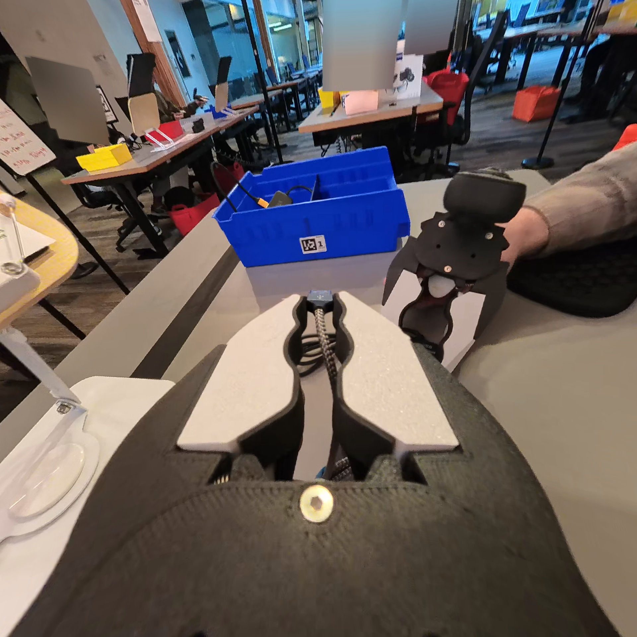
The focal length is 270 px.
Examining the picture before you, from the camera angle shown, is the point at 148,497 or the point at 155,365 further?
the point at 155,365

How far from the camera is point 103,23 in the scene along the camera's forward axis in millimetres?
4549

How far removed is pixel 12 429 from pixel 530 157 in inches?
145.94

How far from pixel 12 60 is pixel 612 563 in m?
8.770

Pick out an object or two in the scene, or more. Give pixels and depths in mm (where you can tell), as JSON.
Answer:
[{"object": "grey braided cable", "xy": [325, 344]}, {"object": "blue bin", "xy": [310, 220], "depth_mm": 399}]

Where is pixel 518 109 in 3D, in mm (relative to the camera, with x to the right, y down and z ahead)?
(2577, -2692, 3440)

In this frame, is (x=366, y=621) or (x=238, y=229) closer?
(x=366, y=621)

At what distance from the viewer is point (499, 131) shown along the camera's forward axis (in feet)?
10.689

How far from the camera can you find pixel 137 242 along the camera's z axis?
8.929 feet

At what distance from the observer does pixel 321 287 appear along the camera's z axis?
40.5 centimetres

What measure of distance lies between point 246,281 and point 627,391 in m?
0.463

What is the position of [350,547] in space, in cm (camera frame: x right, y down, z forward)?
(0.5, 3.7, 4.4)

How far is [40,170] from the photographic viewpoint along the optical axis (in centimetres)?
432.6

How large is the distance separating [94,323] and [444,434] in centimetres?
239.9

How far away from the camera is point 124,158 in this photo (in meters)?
2.008

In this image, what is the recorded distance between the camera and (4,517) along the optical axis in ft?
0.780

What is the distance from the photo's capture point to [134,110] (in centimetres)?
192.1
